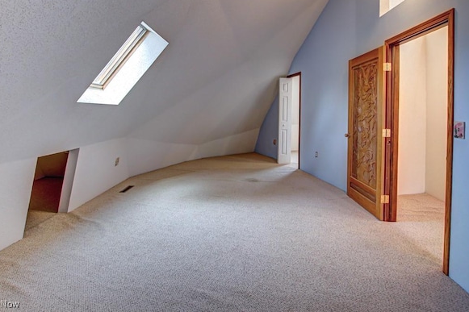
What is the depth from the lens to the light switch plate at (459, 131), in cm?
212.3
